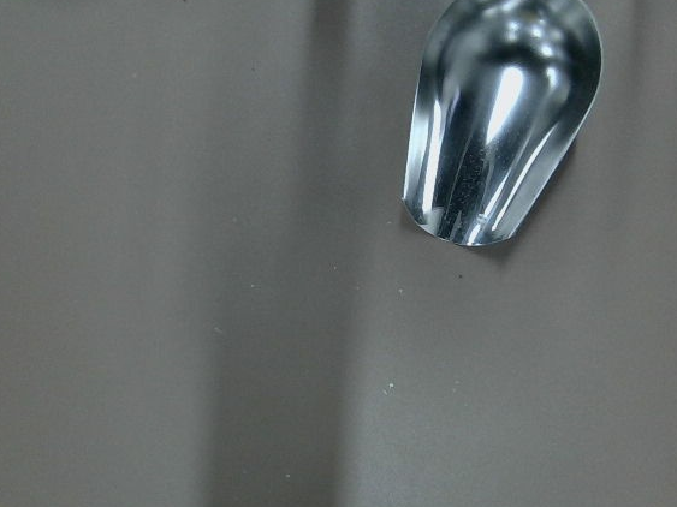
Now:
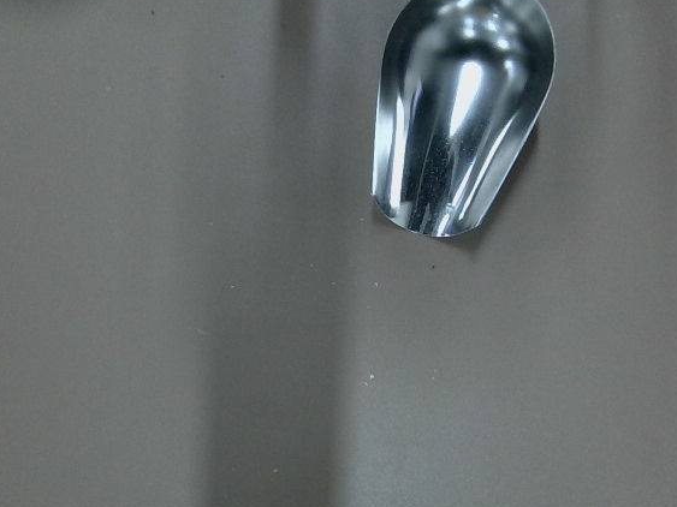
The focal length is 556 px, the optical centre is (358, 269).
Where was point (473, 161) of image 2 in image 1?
[508, 170]
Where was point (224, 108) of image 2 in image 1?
[253, 102]
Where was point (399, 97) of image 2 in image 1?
[437, 100]
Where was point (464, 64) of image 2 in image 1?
[505, 69]
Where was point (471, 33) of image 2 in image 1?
[514, 37]
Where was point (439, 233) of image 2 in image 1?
[470, 242]
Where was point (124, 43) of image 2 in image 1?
[153, 30]
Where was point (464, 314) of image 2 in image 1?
[490, 326]
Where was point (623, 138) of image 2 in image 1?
[663, 154]
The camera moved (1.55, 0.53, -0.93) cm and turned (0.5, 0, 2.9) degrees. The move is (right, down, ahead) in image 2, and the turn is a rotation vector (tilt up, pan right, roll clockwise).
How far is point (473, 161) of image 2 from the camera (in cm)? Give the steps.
Match in image 1: (508, 170)
Lens distortion: small
With the camera's turn undone = (508, 170) rotated by (-0.5, 0, -2.9) degrees = (503, 168)
Shift in x = 503 - 473 = 30 px
Pixels from centre = 503 - 358 = 145 px
Depth = (focal length × move right - pixels from centre × move ahead) / shift = (556 × 1.55 - 145 × (-0.93)) / 30 = (861.8 - (-134.85)) / 30 = 996.65 / 30 = 33.2 cm
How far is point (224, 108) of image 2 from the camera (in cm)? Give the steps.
Match in image 1: (253, 102)
Lens distortion: small
With the camera's turn undone = (253, 102) rotated by (-0.5, 0, -2.9) degrees = (245, 113)
Shift in x = 245 - 224 = 21 px
Pixels from centre = 245 - 358 = -113 px
Depth = (focal length × move right - pixels from centre × move ahead) / shift = (556 × 1.55 - (-113) × (-0.93)) / 21 = (861.8 - 105.09) / 21 = 756.71 / 21 = 36.0 cm
